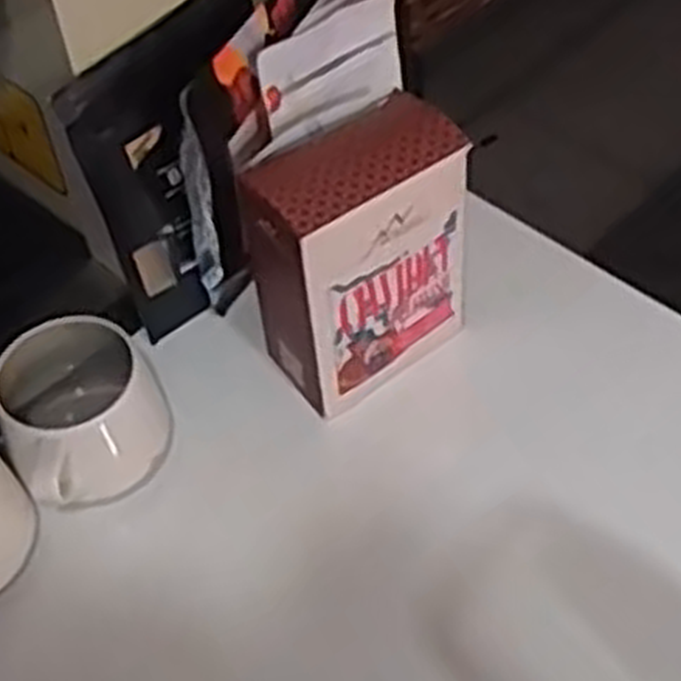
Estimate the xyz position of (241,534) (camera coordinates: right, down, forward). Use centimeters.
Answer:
(-5.5, 10.7, 63.0)

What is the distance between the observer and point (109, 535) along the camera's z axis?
635 millimetres

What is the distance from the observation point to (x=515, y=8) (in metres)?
2.003

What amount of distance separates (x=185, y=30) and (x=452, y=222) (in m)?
0.174

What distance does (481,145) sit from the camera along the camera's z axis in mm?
1972

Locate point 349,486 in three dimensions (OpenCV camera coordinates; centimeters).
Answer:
(0.5, 8.1, 63.4)

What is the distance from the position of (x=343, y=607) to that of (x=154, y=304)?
0.210m

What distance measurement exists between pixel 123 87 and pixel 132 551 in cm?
25.7

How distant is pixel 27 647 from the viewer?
2.013ft

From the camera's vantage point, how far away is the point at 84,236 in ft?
2.191

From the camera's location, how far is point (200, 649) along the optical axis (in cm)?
60.0

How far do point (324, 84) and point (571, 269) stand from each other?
195mm

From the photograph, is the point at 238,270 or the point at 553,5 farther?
the point at 553,5

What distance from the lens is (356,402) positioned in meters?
0.656

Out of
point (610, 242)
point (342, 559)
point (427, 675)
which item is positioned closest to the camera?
point (427, 675)

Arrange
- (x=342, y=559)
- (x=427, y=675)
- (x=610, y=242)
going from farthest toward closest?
(x=610, y=242), (x=342, y=559), (x=427, y=675)

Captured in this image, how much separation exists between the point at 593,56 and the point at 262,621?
63.42 inches

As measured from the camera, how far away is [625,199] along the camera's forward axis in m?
1.881

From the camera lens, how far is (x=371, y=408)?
655 millimetres

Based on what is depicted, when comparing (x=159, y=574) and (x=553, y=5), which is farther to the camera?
(x=553, y=5)

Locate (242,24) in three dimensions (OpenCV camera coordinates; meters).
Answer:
(-0.051, -0.164, 0.563)

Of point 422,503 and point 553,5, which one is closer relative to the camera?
point 422,503

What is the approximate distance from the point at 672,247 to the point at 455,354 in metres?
1.276
